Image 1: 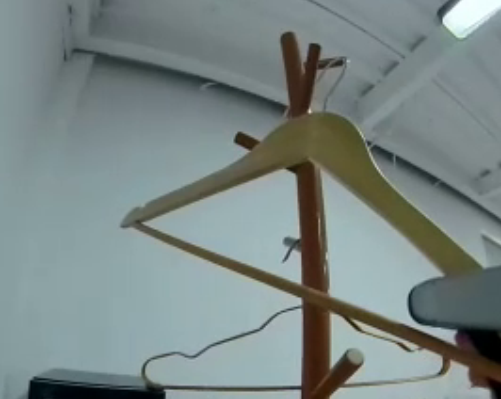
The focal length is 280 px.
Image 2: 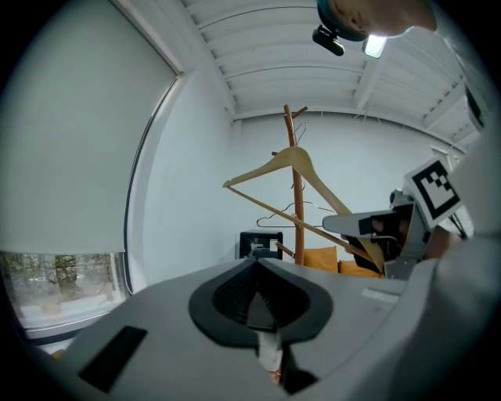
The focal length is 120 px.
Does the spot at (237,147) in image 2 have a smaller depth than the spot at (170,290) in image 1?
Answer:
Nope
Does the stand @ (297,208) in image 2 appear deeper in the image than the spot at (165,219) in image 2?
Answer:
Nope
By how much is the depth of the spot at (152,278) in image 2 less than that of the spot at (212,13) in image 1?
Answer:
3.6 feet
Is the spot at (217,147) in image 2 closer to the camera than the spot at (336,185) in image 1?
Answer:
Yep
